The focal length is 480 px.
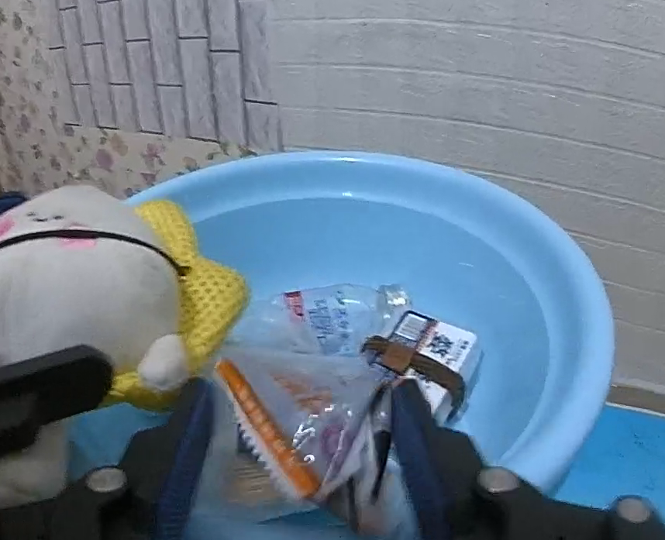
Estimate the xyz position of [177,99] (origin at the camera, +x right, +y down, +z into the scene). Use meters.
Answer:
(-0.305, -0.338, 0.864)

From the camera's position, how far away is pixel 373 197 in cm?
28.9

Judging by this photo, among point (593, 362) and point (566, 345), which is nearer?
point (593, 362)

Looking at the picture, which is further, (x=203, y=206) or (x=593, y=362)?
(x=203, y=206)

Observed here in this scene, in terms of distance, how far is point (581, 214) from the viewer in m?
0.668

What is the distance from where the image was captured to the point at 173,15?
2.470ft

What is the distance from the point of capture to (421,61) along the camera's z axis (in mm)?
644

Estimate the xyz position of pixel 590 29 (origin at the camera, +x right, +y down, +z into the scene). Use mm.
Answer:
(353, -320, 512)

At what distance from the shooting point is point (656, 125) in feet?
1.760

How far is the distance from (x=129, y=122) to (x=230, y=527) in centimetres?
102.8

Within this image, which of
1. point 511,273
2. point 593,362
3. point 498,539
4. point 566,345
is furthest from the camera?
point 511,273

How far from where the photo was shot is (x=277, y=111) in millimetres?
792

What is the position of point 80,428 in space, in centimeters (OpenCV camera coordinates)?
(-8.8, 5.7, 14.5)

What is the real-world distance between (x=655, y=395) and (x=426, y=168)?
829mm

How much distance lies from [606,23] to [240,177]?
1.790 feet

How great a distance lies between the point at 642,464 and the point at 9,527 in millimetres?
270

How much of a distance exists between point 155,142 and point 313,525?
0.990 m

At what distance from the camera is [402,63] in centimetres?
65.8

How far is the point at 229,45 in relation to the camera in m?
0.751

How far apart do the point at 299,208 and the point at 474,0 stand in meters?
0.475

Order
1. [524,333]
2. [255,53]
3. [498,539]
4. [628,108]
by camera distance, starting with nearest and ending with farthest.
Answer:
[498,539] → [524,333] → [628,108] → [255,53]

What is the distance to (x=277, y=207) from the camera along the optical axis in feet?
0.972
